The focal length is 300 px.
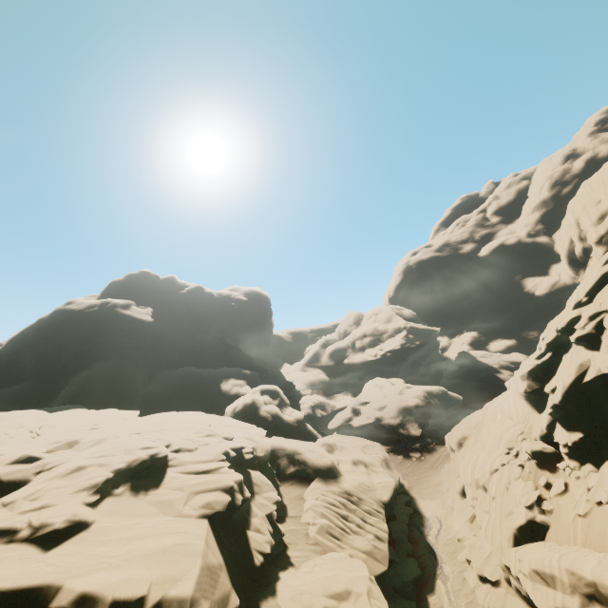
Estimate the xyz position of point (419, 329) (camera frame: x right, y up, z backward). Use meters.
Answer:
(24.37, -5.32, -64.19)

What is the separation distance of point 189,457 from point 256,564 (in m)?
5.49

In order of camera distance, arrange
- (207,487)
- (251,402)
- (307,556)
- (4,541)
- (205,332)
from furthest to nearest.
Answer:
(205,332), (251,402), (307,556), (207,487), (4,541)

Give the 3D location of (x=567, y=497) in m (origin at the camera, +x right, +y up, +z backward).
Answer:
(13.10, -9.61, -15.11)

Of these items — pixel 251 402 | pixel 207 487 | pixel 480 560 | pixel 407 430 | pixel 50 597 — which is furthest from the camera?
pixel 407 430

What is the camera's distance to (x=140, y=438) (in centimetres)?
1582

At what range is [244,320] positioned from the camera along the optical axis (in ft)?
199

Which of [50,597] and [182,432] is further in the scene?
[182,432]

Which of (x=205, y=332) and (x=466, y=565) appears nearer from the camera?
(x=466, y=565)

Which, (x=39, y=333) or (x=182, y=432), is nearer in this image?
(x=182, y=432)

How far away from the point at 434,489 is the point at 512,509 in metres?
12.0

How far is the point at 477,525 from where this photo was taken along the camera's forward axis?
20.3 metres

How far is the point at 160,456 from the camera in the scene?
13.9m

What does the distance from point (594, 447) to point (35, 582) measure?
23.0 m

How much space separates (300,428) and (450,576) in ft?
57.6

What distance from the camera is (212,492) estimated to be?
12.8m

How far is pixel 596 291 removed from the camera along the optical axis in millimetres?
15797

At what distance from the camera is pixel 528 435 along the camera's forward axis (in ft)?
66.4

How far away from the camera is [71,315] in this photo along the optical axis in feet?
145

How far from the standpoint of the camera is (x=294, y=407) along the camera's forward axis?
4650 cm

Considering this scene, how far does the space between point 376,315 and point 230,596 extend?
7262cm

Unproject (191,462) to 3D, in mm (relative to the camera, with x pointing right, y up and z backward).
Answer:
(-5448, -7654, -14711)

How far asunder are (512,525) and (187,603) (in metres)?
17.0
